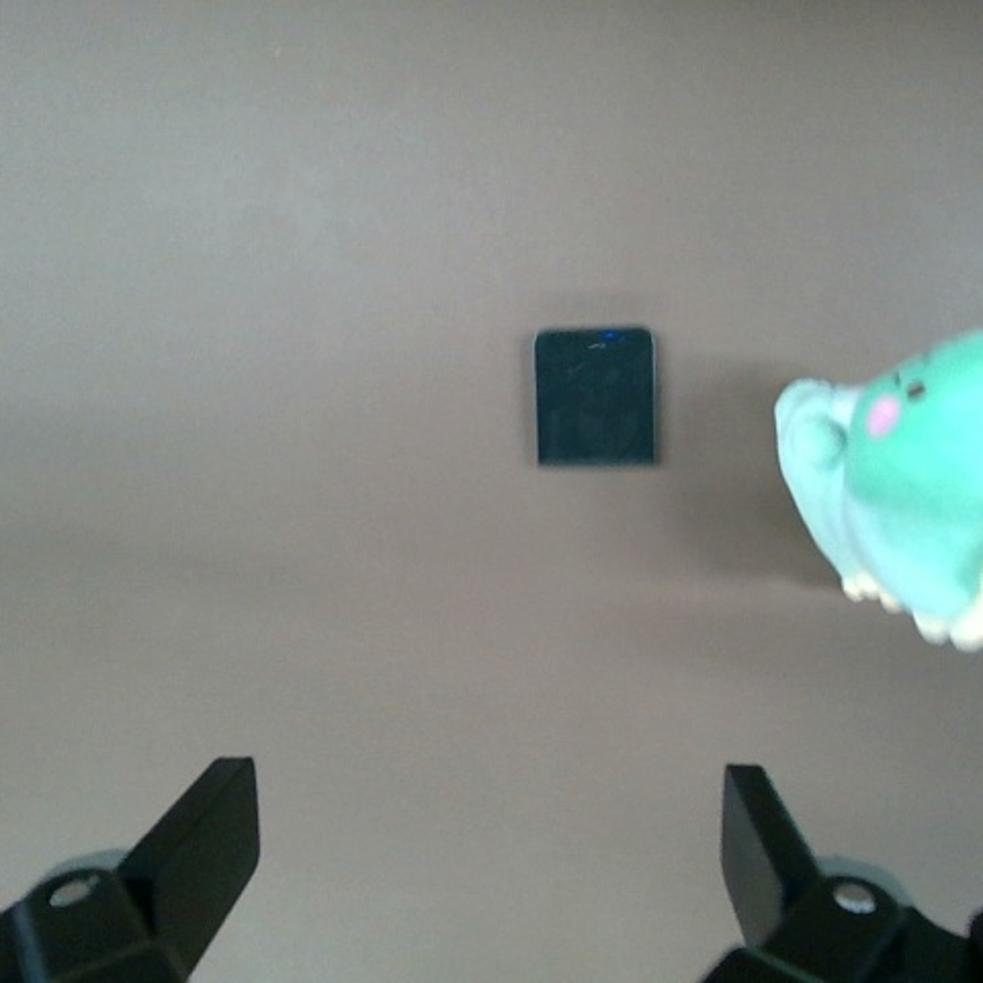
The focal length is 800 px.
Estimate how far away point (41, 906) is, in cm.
10.3
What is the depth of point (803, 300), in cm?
46.8
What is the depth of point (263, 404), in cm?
50.8
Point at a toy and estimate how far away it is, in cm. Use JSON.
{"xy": [951, 482], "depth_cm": 31.5}
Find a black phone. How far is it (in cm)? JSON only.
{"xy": [596, 388], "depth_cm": 48.7}
